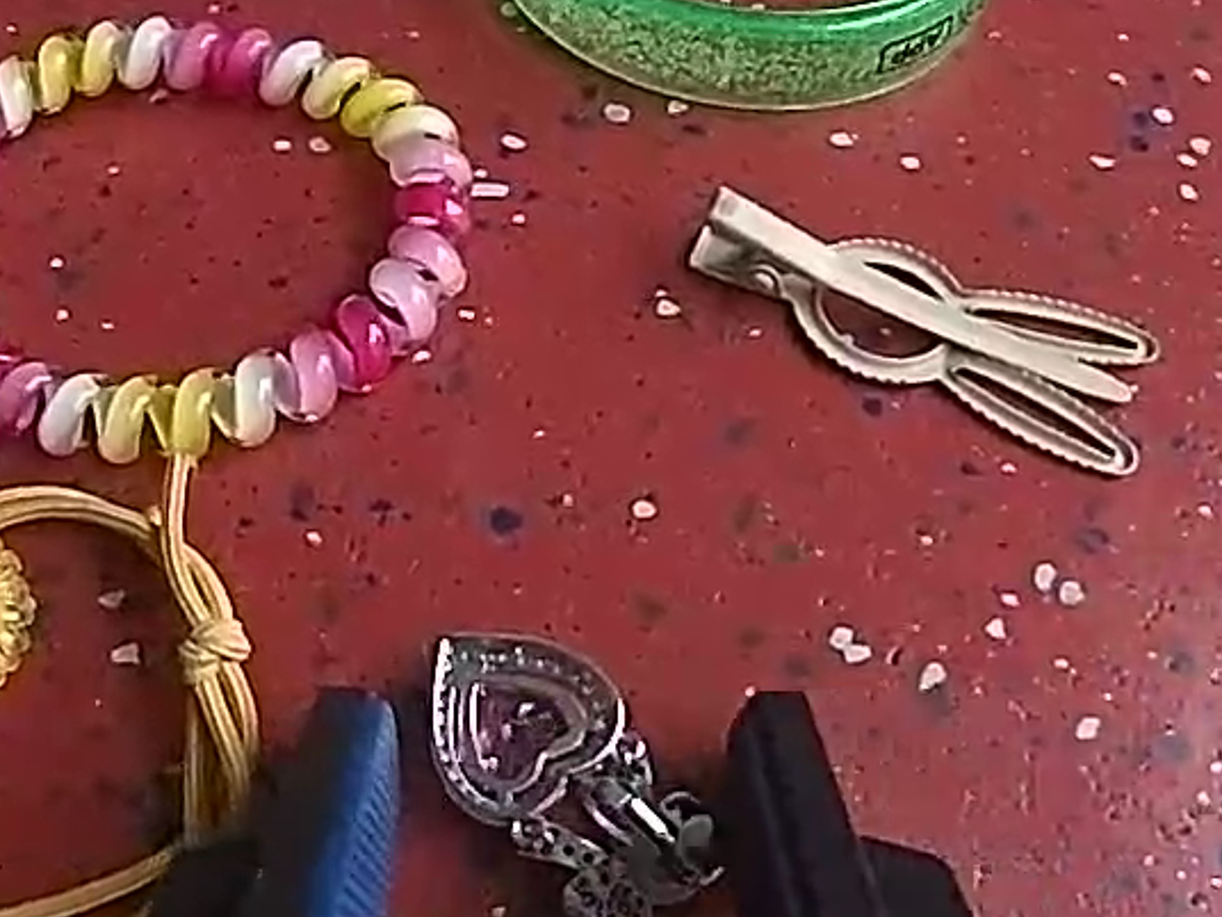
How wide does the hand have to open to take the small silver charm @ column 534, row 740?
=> 0.6 inches.
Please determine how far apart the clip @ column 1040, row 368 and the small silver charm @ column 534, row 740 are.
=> 2.8 inches.
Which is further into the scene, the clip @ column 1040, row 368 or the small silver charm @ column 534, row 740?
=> The clip.
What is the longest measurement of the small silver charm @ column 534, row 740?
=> 1.3 inches.
